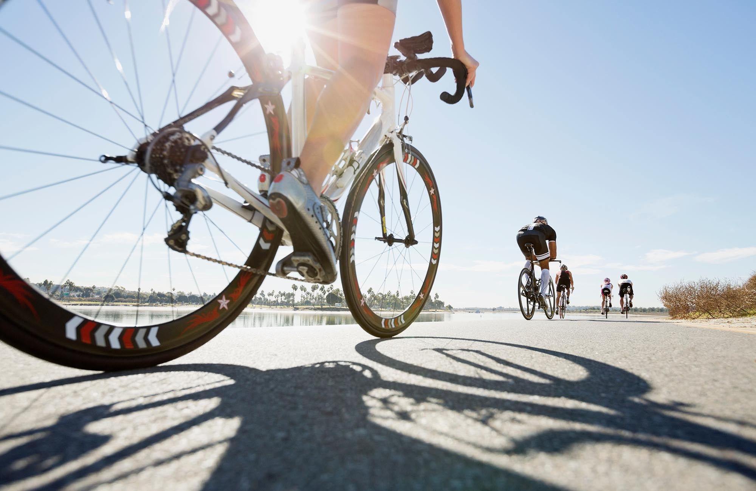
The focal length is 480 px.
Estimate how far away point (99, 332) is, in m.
0.775
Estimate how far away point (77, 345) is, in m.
0.748
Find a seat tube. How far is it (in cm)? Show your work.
Location: (297, 99)
Edge pixels: (298, 40), (298, 155)
Apparent size = 155 - 40 = 115 px
Real size ~ 25.4 cm
Distance from the camera = focal length * real size / apparent size = 480 * 25.4 / 115 = 106.0 cm
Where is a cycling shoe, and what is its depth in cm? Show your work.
Location: (302, 227)
Edge pixels: (285, 170), (319, 281)
Apparent size = sqrt((319 - 285)**2 + (281 - 170)**2) = 116 px
Real size ~ 21.8 cm
Distance from the camera = focal length * real size / apparent size = 480 * 21.8 / 116 = 90.2 cm
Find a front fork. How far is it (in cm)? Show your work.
Location: (401, 198)
Edge pixels: (393, 135), (397, 241)
Apparent size = sqrt((397 - 393)**2 + (241 - 135)**2) = 106 px
Real size ~ 34.6 cm
Distance from the camera = focal length * real size / apparent size = 480 * 34.6 / 106 = 156.7 cm
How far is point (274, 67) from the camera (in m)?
1.031
